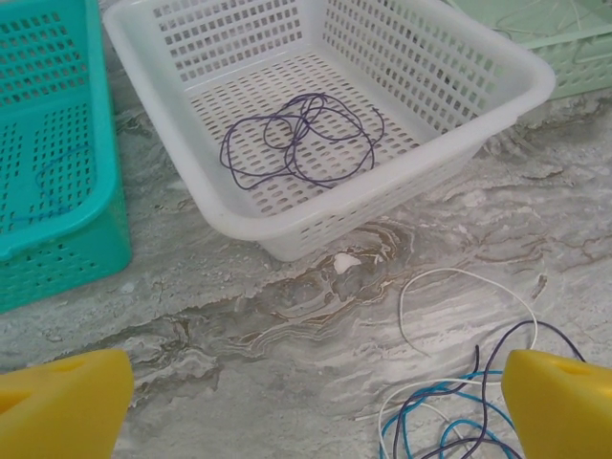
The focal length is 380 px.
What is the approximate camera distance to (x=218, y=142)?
15.41 inches

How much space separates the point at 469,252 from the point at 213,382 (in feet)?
0.717

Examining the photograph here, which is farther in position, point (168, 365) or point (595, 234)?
point (595, 234)

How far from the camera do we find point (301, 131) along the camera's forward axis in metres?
0.390

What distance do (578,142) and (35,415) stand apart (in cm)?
44.8

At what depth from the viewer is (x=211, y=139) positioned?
0.395m

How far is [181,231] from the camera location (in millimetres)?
336

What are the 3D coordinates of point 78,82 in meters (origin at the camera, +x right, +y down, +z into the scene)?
(-0.282, -0.179, 0.451)

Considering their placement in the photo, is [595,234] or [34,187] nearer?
[595,234]

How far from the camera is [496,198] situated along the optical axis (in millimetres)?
332

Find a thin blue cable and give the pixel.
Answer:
(48,186)

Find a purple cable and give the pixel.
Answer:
(301, 139)

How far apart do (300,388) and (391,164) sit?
0.520ft

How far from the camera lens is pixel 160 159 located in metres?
0.392

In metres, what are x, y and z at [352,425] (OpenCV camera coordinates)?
(0.027, 0.124, 0.238)

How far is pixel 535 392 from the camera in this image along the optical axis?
0.081 m

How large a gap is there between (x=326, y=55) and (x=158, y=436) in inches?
17.10

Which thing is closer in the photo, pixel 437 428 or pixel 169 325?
pixel 437 428

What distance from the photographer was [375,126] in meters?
0.388
